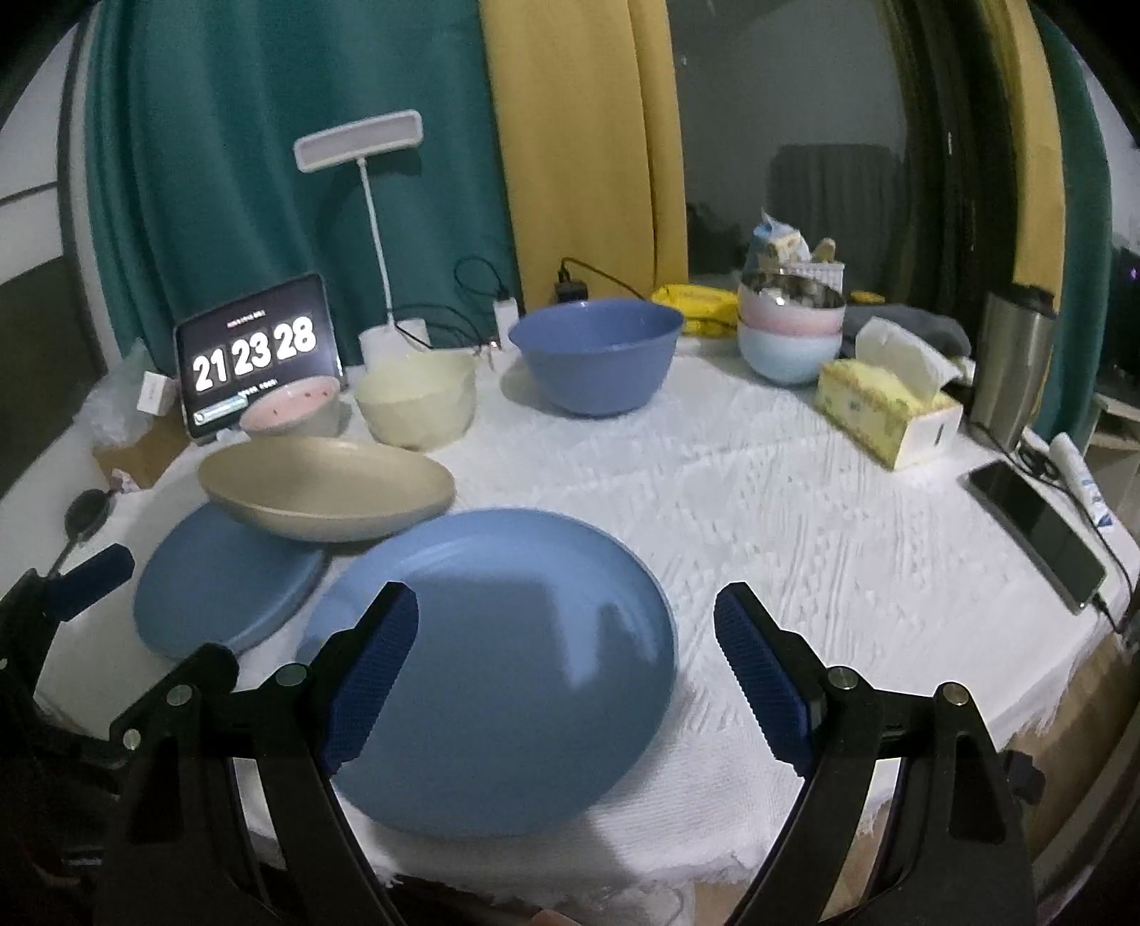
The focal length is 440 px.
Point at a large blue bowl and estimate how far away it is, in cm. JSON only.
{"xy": [596, 353], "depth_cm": 33.0}
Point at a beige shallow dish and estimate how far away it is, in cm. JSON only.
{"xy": [328, 485], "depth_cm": 31.9}
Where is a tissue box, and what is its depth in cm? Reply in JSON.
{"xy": [888, 407], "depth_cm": 27.4}
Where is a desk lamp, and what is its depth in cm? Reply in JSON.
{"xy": [360, 139], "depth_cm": 35.9}
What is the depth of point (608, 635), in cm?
20.7
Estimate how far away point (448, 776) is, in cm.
15.0
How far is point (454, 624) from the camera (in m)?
0.23
